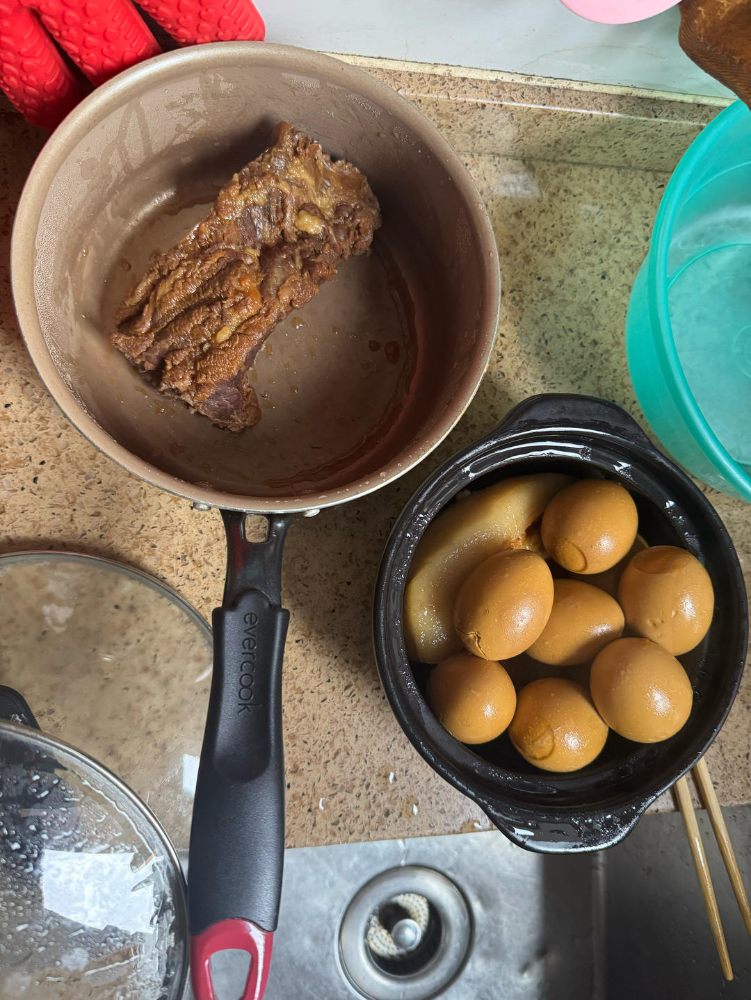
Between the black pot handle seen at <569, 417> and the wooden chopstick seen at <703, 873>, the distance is two hundred forty-one millimetres.
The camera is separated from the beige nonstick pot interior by four hundred twenty millimetres.
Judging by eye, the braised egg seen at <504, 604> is three hundred sixty-five millimetres from the camera.
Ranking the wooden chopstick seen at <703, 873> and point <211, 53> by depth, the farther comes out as the wooden chopstick seen at <703, 873>.
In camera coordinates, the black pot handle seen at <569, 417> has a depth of three hundred eighty-three millimetres.
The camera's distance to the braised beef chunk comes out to three hundred ninety-one millimetres.
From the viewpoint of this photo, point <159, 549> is four hundred twenty-two millimetres away.
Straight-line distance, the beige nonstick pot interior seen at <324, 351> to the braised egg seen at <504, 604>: one hundred fifty millimetres.
